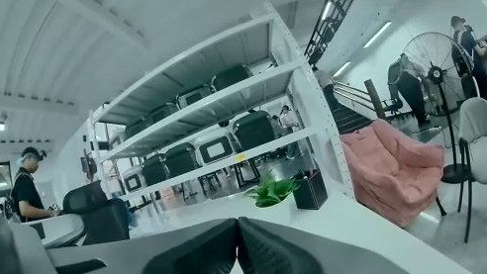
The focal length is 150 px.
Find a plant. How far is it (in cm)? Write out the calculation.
Pixel: (274, 190)
Edge pixels: (263, 179), (282, 201)
Span in pixels = sqrt((282 - 263)^2 + (201 - 179)^2) = 29 px
Physical span: about 9.0 cm
Depth = focal length * physical span / span in pixels = 150 * 9.0 / 29 = 46.6 cm
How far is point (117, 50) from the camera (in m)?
1.617
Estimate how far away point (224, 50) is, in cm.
117.1
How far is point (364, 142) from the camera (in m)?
1.132
